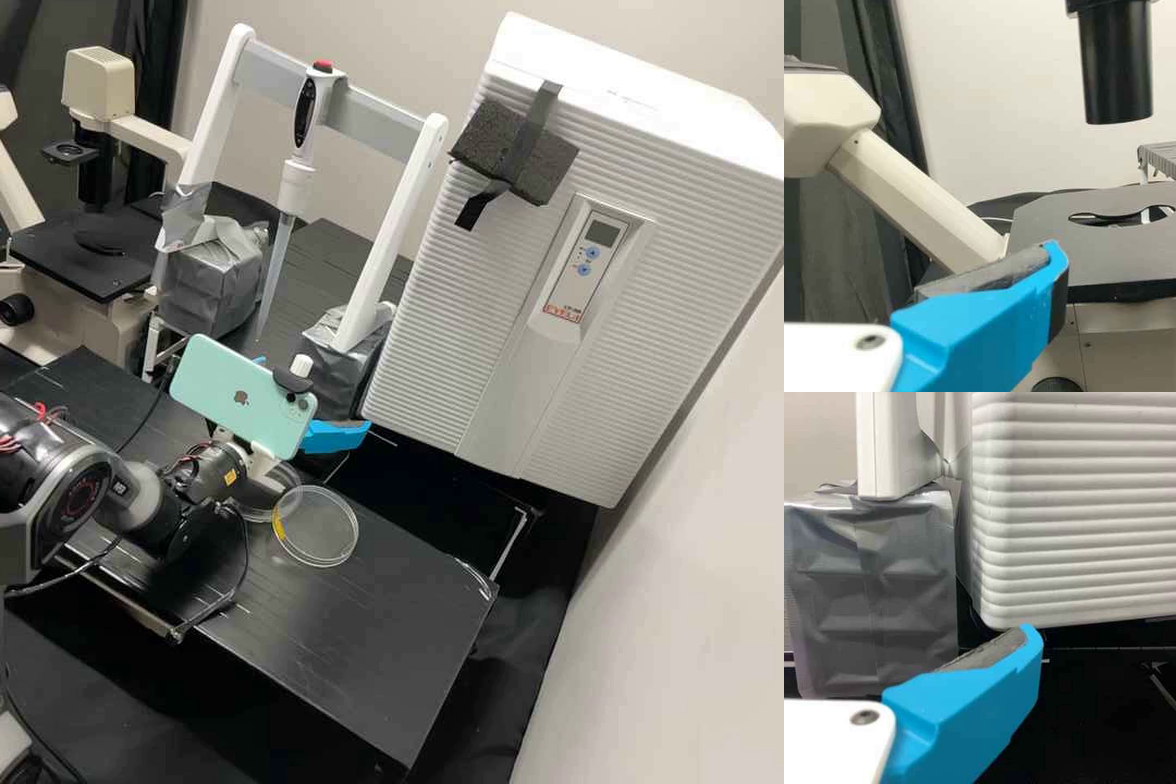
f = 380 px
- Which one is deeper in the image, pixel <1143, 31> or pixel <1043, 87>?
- It would be pixel <1043, 87>.
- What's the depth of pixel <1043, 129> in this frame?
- Looks like 105.8 cm.
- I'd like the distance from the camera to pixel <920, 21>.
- Close to 105.5 cm.
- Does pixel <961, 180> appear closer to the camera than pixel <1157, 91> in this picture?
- No
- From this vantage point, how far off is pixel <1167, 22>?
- That's 91.9 cm.
